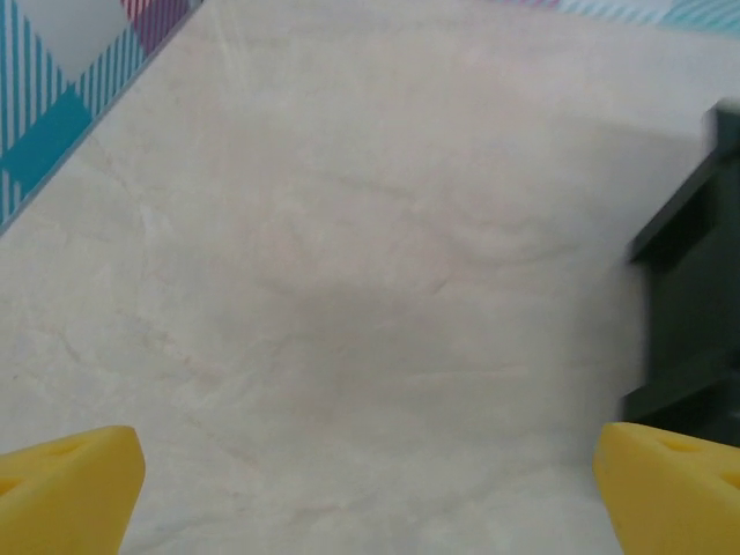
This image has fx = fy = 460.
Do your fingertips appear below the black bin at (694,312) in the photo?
yes
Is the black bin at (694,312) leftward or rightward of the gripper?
right
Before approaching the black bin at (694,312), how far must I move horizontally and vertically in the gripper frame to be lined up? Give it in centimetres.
13.5 right, then 2.1 down
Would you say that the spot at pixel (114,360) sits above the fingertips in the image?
yes
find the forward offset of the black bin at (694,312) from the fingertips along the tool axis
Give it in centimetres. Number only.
9.1
